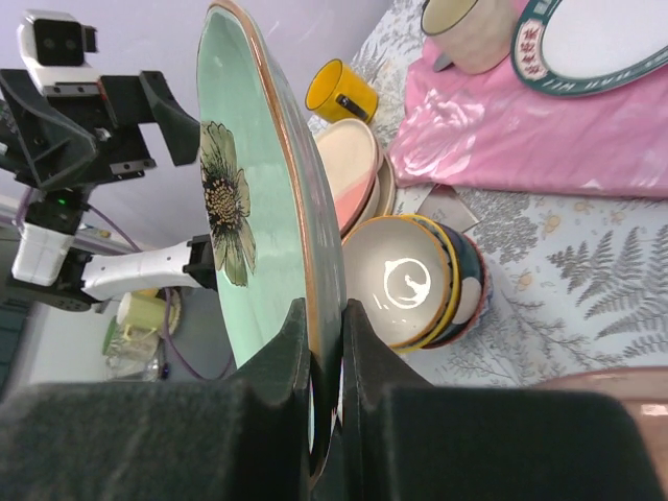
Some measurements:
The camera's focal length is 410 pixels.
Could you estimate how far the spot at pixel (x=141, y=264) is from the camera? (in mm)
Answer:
647
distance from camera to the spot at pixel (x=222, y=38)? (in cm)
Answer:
17.5
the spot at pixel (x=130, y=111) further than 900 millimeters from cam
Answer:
no
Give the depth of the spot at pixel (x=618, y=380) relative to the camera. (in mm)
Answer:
173
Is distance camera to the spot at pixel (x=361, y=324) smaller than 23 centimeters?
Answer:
yes
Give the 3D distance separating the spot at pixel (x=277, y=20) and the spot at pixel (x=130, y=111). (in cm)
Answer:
44.8
